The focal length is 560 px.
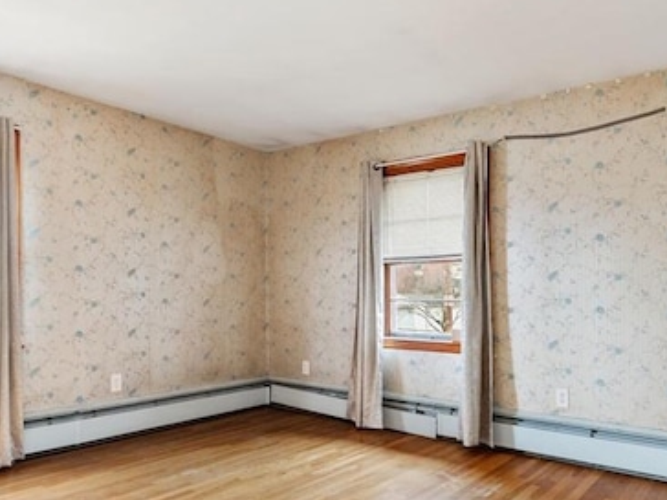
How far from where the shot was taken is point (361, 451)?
407 cm

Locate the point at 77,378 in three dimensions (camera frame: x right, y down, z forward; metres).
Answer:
(-1.88, 0.96, 4.24)

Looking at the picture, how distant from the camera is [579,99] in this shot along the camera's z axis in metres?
3.89

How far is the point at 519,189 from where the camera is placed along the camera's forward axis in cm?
414

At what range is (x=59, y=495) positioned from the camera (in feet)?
10.5

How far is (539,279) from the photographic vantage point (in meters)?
3.98

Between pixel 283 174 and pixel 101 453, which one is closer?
pixel 101 453

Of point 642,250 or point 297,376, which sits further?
point 297,376

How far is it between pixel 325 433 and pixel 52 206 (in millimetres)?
2693

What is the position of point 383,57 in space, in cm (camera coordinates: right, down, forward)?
(32, -117, 350)

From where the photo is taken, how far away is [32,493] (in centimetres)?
325

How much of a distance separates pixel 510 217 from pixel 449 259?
23.9 inches

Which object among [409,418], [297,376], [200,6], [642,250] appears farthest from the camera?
[297,376]

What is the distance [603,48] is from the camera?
3264 mm

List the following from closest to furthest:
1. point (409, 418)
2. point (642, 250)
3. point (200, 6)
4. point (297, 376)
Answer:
point (200, 6)
point (642, 250)
point (409, 418)
point (297, 376)

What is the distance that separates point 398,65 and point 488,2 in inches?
34.4

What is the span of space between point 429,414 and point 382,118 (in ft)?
8.07

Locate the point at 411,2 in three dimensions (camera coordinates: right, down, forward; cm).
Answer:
(39, -122, 284)

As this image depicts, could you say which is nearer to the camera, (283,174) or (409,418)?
(409,418)

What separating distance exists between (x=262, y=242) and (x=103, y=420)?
226 centimetres

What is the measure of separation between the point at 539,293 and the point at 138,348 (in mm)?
3176

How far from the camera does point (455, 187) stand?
14.9ft

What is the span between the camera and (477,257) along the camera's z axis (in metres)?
4.19
